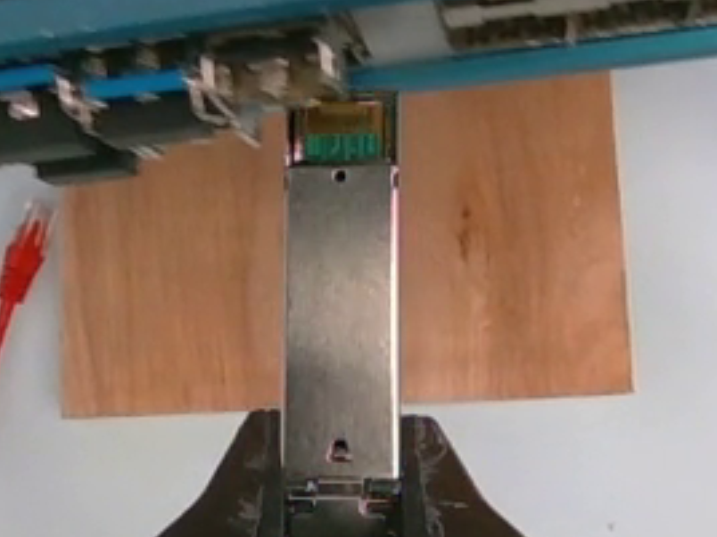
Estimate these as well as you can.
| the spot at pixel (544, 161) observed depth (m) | 0.40 |
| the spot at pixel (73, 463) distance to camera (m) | 0.41 |
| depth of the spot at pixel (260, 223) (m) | 0.41 |
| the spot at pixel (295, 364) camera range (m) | 0.12 |
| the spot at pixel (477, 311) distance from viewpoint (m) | 0.39 |
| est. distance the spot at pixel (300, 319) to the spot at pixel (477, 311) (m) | 0.27 |
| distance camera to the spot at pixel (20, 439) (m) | 0.42 |
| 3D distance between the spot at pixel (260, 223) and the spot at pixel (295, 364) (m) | 0.28 |
